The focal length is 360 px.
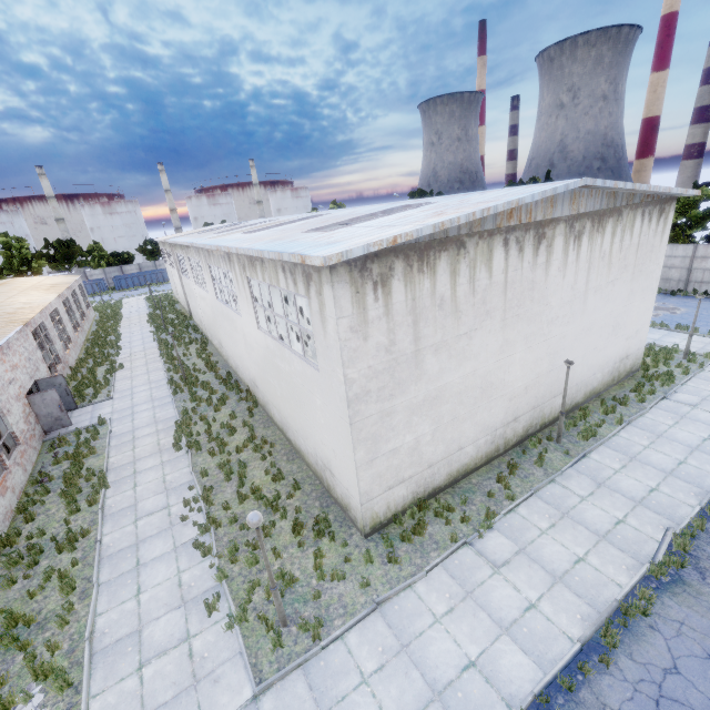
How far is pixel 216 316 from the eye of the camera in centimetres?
2244

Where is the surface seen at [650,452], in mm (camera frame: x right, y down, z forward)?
(10326, 3390, 12398)

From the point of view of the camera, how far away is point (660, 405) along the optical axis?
584 inches

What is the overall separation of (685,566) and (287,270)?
12.3m

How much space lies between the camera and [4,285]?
34.5 meters

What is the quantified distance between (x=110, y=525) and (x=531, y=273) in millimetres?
16001

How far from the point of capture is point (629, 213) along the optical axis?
42.9 ft

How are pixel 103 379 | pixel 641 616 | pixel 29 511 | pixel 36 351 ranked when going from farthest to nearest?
pixel 103 379
pixel 36 351
pixel 29 511
pixel 641 616

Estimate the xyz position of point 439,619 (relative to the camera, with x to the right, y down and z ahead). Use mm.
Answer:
(1950, 6079, 8156)

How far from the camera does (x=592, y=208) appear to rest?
38.6 ft

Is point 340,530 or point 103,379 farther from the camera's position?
point 103,379

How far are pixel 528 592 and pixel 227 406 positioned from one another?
1525 cm

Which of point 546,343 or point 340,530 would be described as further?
point 546,343

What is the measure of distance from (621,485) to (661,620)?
4.25 m

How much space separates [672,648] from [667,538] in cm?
288

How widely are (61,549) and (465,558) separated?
39.9 feet

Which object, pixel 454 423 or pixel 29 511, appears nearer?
pixel 454 423

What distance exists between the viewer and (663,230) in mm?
14898

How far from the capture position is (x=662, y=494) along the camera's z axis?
1071 cm

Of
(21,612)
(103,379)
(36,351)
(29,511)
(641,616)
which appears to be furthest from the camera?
(103,379)

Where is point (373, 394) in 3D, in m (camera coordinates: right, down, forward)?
(0.46, 1.00, 8.98)

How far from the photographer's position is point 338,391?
347 inches

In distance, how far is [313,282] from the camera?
326 inches
